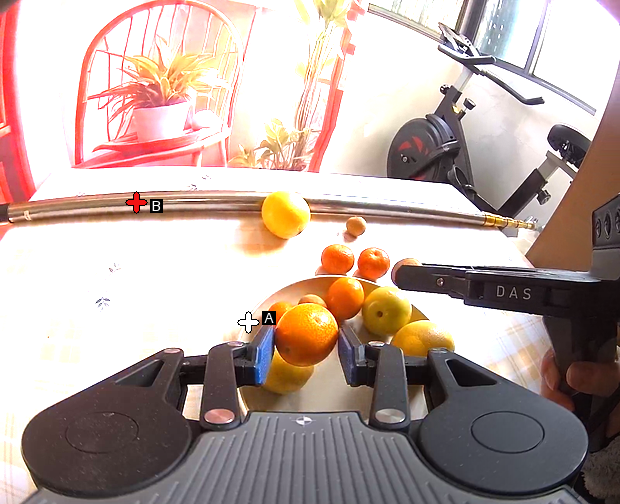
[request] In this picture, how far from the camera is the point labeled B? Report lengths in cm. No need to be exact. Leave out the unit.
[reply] 32
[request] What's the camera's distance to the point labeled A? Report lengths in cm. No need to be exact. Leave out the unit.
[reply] 23
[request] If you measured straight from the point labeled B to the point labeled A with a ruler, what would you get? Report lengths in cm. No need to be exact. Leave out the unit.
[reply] 23
